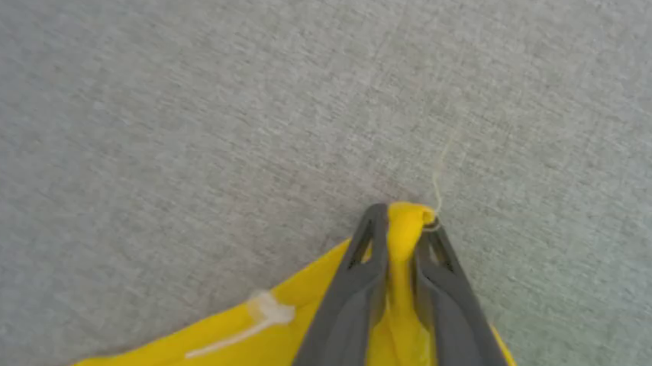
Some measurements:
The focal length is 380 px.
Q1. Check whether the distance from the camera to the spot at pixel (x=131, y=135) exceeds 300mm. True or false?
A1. False

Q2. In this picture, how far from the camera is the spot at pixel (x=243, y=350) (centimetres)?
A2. It's about 10.3cm away.

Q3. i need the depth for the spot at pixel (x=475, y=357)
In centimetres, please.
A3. Its depth is about 6.0cm.

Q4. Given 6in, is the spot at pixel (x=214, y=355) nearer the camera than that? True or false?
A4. True

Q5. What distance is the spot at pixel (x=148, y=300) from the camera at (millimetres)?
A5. It's about 112mm away.

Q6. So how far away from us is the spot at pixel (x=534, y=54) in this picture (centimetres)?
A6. It's about 10.1cm away.

